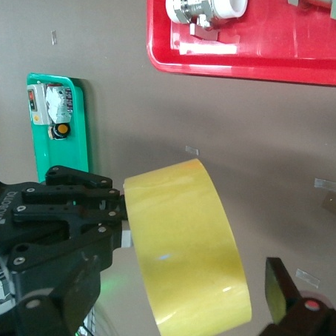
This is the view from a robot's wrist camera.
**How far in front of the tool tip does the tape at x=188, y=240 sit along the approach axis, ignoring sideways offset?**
around 0.9 in

